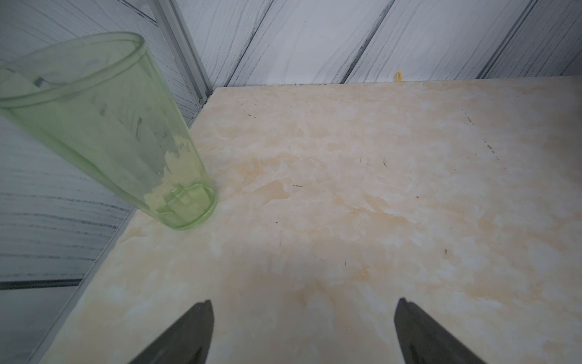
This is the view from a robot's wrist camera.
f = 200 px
Find the depth of the green cup at x=85, y=95. Answer in mm. Just the number. Answer: 102
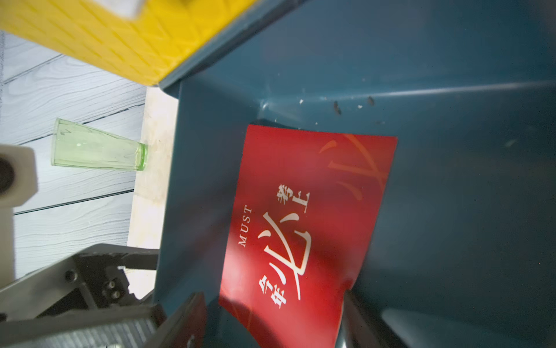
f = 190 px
Find the depth of the green cup at x=84, y=146. Answer in mm. Just the number. Answer: 353
